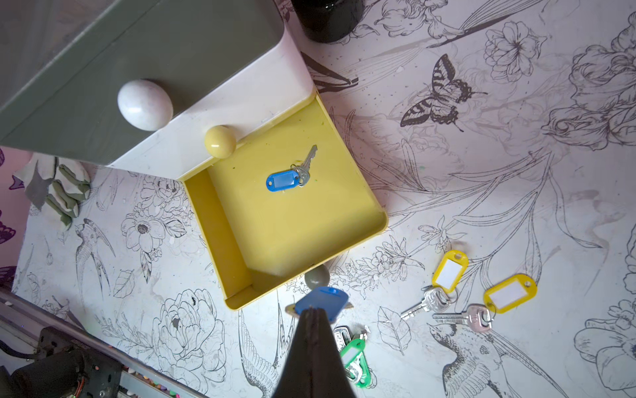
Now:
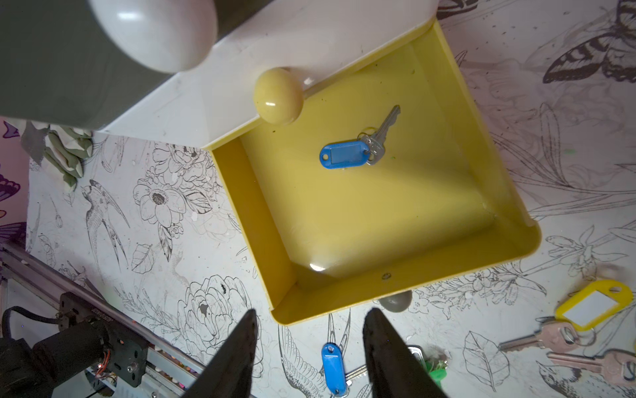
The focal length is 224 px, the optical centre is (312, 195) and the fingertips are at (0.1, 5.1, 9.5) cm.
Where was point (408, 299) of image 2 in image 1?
[326, 278]
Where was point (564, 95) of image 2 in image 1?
[413, 133]
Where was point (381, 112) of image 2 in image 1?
[305, 149]
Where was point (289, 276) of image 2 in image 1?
[245, 279]
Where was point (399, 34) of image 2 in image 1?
[295, 103]
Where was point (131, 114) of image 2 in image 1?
[127, 155]
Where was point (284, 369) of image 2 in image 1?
[243, 368]
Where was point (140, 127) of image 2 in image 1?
[133, 163]
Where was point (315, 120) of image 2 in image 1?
[261, 158]
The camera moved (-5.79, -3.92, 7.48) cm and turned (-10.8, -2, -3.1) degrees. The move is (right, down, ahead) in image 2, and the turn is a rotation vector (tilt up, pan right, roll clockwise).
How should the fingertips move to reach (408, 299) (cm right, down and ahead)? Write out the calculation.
In image 1: (326, 278)
Lens distortion: small
Without the rotation = (326, 278) rotated by (10.8, 2, 3.1) degrees = (330, 234)
Parallax in x = 330 - 408 = -78 px
Pixels from centre = 330 - 312 = 18 px
Depth = (focal length × move right - pixels from centre × move ahead) / parallax = (224 × (-5.79) - 18 × 7.48) / (-78) = (-1296.96 - 134.64) / (-78) = -1431.6 / (-78) = 18.4 cm
Right of the camera ≈ 7.9 cm
Down from the camera ≈ 8.0 cm
Offset = (right, down, depth) - fingertips = (7.9, 8.0, 18.4) - (0.1, 5.1, 9.5) = (7.8, 2.9, 8.9) cm
Is that point where the fingertips would close? no
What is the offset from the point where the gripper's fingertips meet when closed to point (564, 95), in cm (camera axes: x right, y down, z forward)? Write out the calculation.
In image 1: (413, 133)
Lens distortion: small
Without the rotation = (413, 133) rotated by (10.8, 2, 3.1) degrees = (435, 89)
Parallax in x = 435 - 564 = -129 px
Pixels from centre = 435 - 312 = 123 px
Depth = (focal length × move right - pixels from centre × move ahead) / parallax = (224 × (-5.79) - 123 × 7.48) / (-129) = (-1296.96 - 920.04) / (-129) = -2217 / (-129) = 17.2 cm
Right of the camera ≈ 19.5 cm
Down from the camera ≈ -7.2 cm
Offset = (right, down, depth) - fingertips = (19.5, -7.2, 17.2) - (0.1, 5.1, 9.5) = (19.4, -12.3, 7.7) cm
Is that point where the fingertips would close? no
